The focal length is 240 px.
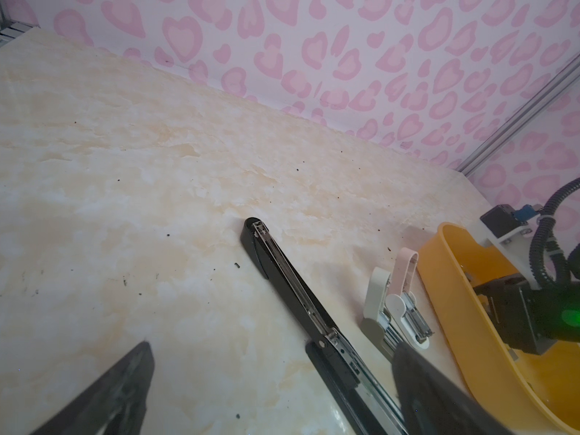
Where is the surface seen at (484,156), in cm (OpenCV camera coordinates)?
(60.8, -18.1, 82.0)

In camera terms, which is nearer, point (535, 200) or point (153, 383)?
point (153, 383)

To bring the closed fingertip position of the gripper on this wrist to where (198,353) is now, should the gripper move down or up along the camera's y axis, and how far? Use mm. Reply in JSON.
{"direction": "down", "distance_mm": 57}

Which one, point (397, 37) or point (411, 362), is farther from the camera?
point (397, 37)

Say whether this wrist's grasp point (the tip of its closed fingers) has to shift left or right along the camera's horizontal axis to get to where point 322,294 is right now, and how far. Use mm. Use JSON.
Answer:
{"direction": "right", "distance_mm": 46}

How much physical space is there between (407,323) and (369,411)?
0.127 meters

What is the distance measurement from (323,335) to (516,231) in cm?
25.3

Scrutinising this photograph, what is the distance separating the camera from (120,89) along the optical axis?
367 mm

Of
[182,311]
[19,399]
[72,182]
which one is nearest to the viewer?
[19,399]

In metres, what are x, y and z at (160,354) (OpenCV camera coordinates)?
(-0.105, 0.103, 0.188)

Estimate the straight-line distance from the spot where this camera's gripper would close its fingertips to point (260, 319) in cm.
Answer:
15.7

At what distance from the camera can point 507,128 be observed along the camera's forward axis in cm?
77.3

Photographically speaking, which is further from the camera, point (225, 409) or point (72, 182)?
point (72, 182)

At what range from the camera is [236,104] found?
1.625 ft

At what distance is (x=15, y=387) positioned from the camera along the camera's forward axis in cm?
14.1

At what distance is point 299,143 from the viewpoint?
0.505 meters

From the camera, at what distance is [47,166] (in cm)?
23.8

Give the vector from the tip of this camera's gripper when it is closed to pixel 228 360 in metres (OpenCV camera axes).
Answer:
(-0.045, 0.065, 0.113)

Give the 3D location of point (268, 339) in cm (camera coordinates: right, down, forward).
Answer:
(-2.2, 11.0, 23.4)

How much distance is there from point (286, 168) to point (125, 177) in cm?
24.6

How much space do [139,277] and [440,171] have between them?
81.8 cm

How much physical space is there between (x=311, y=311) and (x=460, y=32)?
0.668 meters

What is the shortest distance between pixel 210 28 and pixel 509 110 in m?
0.831

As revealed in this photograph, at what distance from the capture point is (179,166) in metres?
0.321

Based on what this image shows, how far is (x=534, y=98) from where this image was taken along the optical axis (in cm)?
72.4

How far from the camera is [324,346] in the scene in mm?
232

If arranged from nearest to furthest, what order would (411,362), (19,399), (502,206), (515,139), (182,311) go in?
1. (411,362)
2. (19,399)
3. (182,311)
4. (502,206)
5. (515,139)
